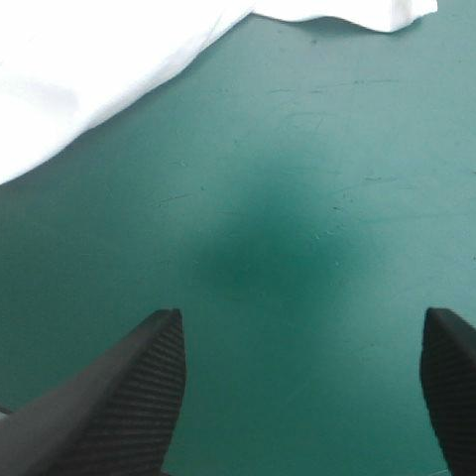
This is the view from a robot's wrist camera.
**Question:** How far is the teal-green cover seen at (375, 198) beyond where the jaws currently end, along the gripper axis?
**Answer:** Close to 10.4 centimetres.

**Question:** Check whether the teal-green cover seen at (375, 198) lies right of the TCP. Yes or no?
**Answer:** yes

